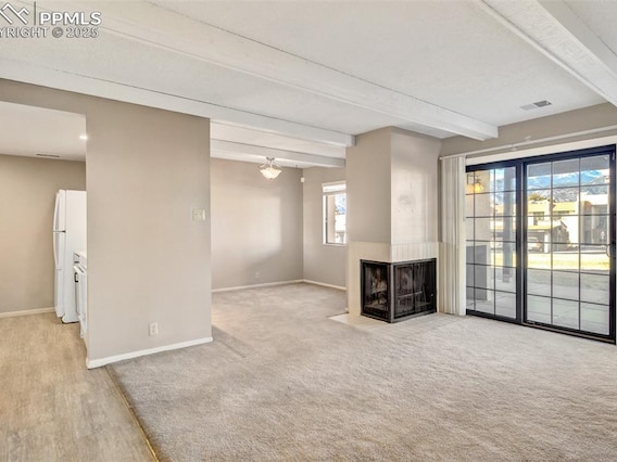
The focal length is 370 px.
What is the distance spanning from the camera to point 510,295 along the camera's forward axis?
4.96m

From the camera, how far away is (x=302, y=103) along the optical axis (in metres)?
3.94

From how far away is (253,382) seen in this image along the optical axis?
3074mm

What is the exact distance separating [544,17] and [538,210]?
314cm

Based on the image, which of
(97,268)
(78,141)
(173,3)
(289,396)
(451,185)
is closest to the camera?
(173,3)

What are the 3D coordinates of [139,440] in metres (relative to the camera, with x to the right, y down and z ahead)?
(-1.05, 1.31, 2.30)

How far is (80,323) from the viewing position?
434 cm

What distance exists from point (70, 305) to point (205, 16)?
169 inches

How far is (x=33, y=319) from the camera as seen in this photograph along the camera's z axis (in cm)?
515

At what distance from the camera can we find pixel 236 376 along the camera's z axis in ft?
10.4

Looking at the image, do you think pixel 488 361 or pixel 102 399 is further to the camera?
pixel 488 361

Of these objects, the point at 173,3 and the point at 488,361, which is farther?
the point at 488,361

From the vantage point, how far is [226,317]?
524cm

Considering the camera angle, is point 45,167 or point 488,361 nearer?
point 488,361

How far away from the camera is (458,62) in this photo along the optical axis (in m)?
3.01

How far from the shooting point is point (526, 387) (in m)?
2.93

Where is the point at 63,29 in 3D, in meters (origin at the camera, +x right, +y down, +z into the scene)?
(-1.64, -1.35, 2.49)

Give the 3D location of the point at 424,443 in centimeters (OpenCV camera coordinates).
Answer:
(70, 128, 221)

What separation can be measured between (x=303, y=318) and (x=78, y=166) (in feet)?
13.8

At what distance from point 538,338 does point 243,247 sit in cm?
530

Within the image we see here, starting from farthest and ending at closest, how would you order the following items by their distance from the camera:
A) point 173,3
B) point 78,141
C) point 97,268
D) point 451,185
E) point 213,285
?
point 213,285 > point 451,185 > point 78,141 > point 97,268 > point 173,3

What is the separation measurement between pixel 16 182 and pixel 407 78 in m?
5.53

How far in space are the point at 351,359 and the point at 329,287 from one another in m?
4.02
